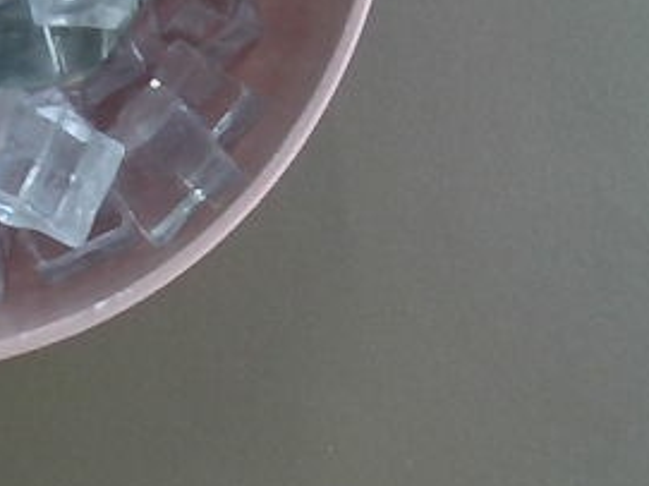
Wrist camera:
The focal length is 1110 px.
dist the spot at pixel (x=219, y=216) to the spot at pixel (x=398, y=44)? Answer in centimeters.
about 12.4 centimetres

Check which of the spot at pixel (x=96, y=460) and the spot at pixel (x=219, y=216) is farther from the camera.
the spot at pixel (x=96, y=460)

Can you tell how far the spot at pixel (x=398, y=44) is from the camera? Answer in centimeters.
about 31.8 centimetres

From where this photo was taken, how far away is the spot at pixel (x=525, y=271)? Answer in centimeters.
about 32.1 centimetres

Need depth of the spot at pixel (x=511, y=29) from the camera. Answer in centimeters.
about 32.4 centimetres

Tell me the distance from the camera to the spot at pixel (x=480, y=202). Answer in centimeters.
about 32.0 centimetres

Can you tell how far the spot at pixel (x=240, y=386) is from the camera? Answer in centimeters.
about 30.5 centimetres

